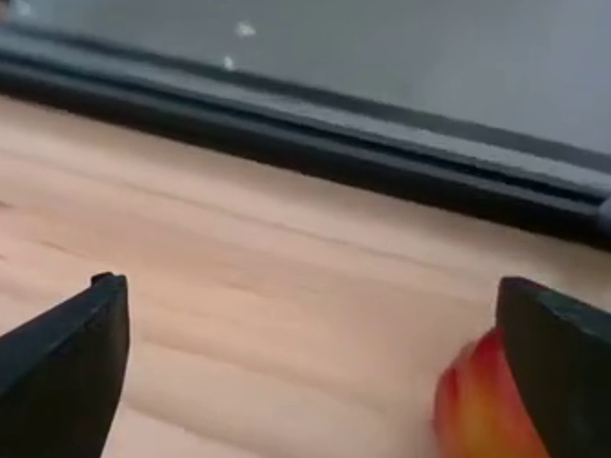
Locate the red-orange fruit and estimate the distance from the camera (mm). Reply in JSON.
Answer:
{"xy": [500, 431], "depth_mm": 189}

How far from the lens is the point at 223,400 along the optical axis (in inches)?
8.06

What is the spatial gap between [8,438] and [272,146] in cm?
23.1

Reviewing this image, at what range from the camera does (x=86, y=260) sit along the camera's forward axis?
0.782ft

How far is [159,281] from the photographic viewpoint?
0.23m

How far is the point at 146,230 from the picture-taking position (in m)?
0.25

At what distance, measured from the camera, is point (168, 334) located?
219 mm

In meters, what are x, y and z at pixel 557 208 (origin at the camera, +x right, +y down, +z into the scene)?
(0.108, -0.009, 0.261)

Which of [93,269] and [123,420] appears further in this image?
[93,269]

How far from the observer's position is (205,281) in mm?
235

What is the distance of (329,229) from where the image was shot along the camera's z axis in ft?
0.84

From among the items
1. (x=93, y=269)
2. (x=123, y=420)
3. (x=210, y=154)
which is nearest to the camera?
(x=123, y=420)

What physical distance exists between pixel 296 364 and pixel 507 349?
117 mm

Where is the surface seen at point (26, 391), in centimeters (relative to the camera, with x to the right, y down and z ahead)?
(-3.2, 1.9, 6.7)

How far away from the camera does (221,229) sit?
252 millimetres

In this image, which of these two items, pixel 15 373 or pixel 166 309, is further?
pixel 166 309

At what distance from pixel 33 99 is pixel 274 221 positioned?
0.16 metres

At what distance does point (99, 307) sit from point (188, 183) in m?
0.18
